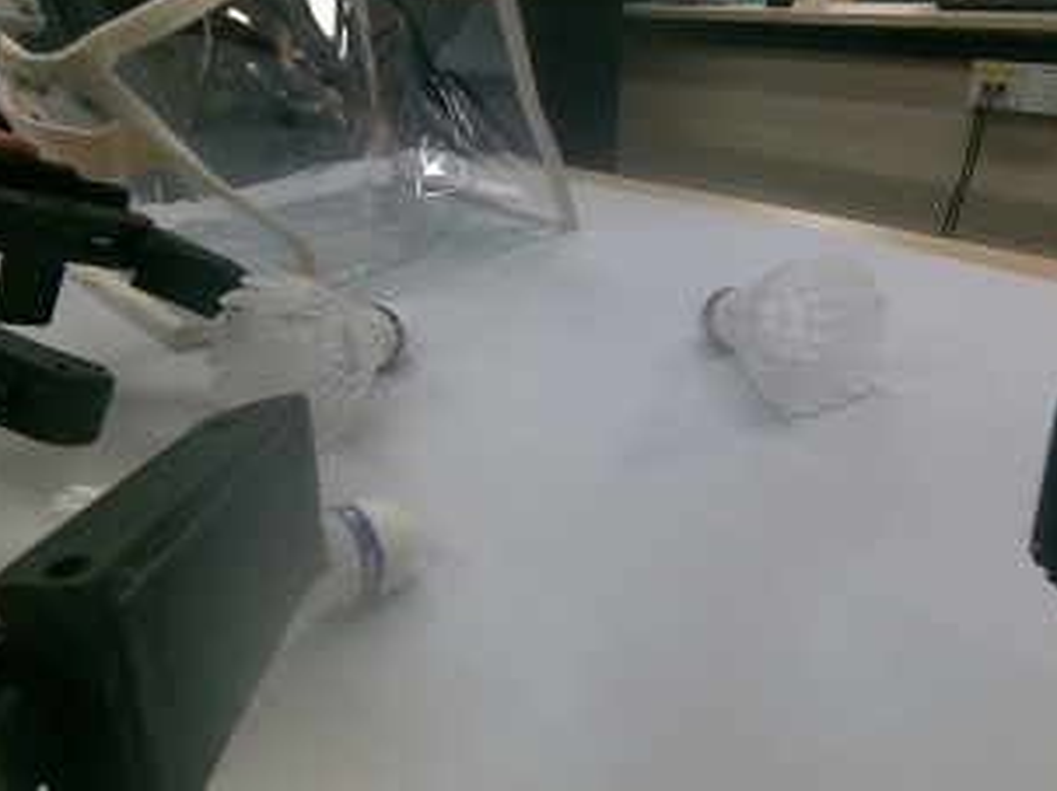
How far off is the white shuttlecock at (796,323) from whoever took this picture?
The white shuttlecock at (796,323) is at a depth of 30.4 centimeters.
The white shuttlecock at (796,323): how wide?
To fit around the white shuttlecock at (796,323), the fingers should spread 6.1 centimeters.
